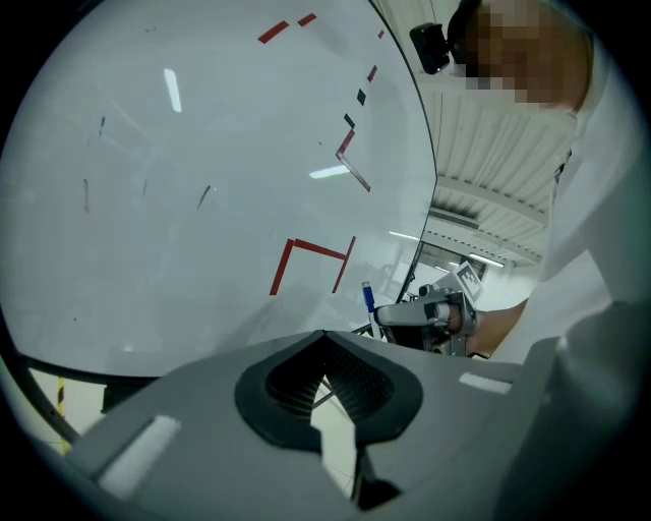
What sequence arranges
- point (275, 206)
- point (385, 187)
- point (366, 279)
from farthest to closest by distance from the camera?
1. point (366, 279)
2. point (385, 187)
3. point (275, 206)

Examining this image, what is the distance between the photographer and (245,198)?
141 millimetres

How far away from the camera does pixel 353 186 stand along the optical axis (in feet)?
0.825

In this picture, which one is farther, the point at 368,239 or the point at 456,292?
the point at 368,239

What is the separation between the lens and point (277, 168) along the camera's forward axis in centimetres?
15.2

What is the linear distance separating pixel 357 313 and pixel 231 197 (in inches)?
16.90

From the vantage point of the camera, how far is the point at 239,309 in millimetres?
172

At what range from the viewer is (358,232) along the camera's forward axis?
306 millimetres

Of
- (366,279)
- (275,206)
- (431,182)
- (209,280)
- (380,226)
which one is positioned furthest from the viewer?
(431,182)

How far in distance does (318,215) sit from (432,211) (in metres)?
3.766

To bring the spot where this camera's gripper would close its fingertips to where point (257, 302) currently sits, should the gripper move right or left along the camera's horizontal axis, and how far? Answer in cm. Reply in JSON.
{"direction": "left", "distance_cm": 9.9}

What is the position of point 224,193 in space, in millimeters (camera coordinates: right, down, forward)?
(-97, -61, 124)

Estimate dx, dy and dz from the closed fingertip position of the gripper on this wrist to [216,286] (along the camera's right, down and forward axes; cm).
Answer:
(-12.7, -2.3, 3.4)

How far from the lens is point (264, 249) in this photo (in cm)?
17.5

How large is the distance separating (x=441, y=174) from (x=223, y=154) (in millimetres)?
3019

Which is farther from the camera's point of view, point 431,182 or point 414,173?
point 431,182

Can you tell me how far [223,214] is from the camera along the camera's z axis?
0.426 ft

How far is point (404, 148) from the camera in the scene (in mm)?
349

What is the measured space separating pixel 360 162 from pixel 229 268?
0.864 feet

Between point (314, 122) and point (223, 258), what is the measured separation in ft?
0.652

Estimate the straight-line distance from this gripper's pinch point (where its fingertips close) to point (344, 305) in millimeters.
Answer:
263

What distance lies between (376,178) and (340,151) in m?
0.125

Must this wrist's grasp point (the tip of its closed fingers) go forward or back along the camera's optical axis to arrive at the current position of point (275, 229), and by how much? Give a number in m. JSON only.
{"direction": "forward", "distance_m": 0.067}

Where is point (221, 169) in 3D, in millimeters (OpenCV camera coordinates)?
(-97, -82, 114)

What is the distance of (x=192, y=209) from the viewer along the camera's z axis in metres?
0.108

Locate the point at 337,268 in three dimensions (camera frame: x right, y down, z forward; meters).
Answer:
(0.020, 0.019, 0.293)

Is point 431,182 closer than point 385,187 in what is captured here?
No
